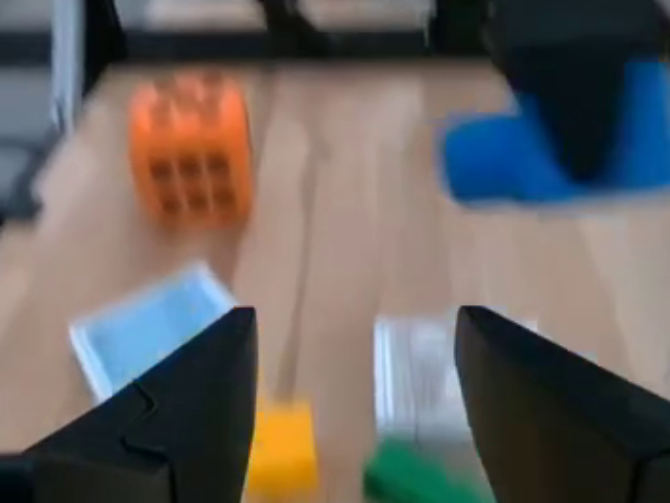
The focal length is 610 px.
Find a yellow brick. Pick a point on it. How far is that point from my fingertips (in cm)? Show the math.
Where the fingertips would meet: pixel (355, 329), depth ≈ 10.9 cm
Yellow brick: pixel (283, 475), depth ≈ 28.2 cm
Ahead = object depth - fingertip depth = 28.2 - 10.9 = 17.3 cm
Right of the fingertips ≈ -1.6 cm
Down from the fingertips ≈ 9.7 cm
Distance = √(ahead² + right² + down²) = √(17.3² + (-1.6)² + 9.7²) = 19.9 cm
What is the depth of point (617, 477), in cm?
6.1
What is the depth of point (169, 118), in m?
0.41
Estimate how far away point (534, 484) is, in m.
0.08
